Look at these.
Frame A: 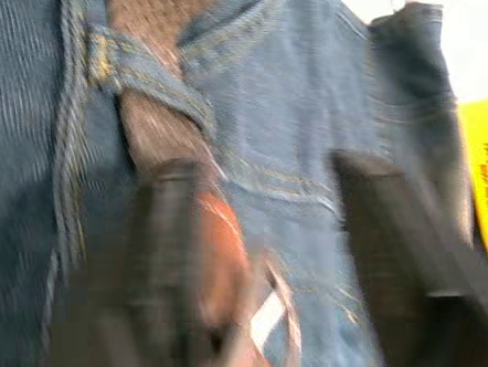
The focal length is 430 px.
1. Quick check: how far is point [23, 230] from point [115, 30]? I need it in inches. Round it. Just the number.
2
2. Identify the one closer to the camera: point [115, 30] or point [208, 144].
point [115, 30]
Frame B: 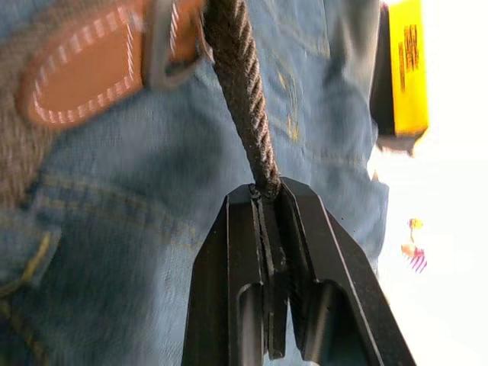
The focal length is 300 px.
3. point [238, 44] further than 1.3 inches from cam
yes
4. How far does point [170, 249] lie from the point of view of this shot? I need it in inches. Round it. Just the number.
4
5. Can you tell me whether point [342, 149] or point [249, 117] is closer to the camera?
point [249, 117]
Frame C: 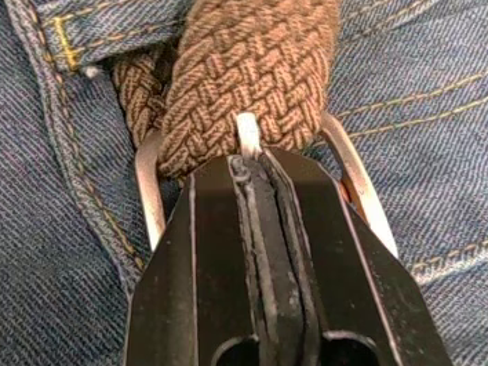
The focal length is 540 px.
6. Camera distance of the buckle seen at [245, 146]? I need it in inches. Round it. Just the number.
4
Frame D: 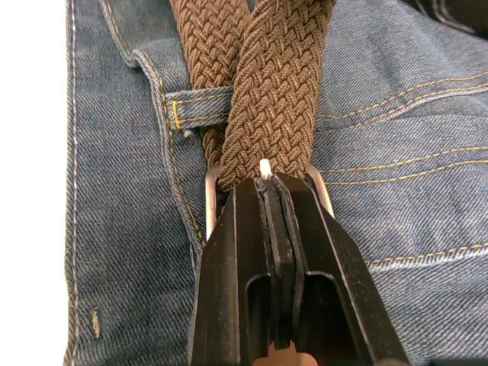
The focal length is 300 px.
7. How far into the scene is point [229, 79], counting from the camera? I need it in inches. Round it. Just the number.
4
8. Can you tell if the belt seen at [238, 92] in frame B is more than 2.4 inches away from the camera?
yes
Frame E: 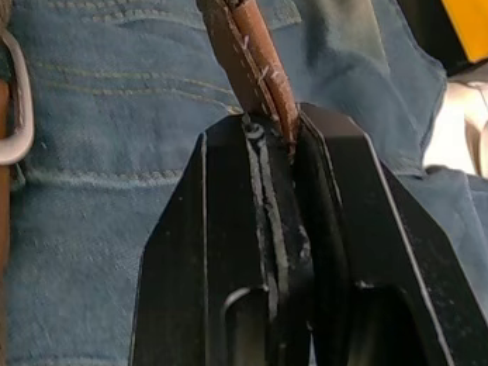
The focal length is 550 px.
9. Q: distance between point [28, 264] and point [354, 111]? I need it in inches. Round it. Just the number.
8
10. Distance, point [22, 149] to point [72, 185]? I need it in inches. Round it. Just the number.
1
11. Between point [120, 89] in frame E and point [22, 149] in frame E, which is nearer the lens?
point [22, 149] in frame E
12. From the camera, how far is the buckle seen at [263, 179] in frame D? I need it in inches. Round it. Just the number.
4
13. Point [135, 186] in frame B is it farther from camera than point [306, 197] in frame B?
yes
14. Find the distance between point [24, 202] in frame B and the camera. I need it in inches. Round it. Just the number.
3
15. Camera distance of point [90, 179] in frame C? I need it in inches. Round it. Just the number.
4
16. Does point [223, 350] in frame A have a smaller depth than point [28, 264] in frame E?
yes
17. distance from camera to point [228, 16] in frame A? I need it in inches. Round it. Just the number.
7
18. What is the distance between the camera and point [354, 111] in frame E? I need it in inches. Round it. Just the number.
12
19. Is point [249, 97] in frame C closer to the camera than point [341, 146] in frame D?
yes
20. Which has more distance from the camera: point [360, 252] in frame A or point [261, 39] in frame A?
point [261, 39] in frame A
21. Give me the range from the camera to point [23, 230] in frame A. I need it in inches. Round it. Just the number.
4
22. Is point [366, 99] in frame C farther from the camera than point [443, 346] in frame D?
yes
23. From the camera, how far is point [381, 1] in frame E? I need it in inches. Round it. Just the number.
17
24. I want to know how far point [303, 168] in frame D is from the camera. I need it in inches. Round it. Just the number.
4
